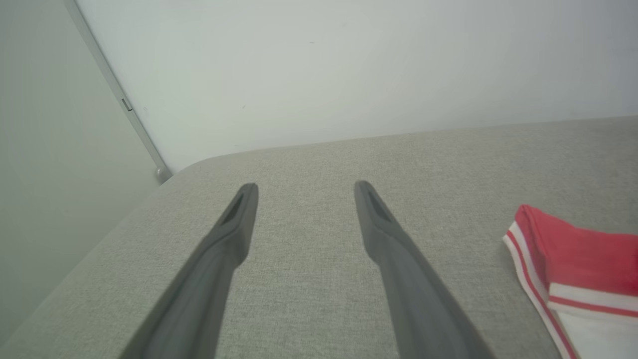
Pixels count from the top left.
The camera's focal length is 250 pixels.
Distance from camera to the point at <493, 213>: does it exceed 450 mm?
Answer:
No
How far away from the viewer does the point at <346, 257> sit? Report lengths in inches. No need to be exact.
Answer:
9 in.
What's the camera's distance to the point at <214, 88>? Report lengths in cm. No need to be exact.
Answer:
It's about 63 cm away.
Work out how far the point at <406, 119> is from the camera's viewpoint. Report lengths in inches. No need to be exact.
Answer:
Estimated at 24 in.
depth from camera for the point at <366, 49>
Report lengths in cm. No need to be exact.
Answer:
It's 53 cm away.
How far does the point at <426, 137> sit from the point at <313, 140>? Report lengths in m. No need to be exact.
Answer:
About 0.33 m.
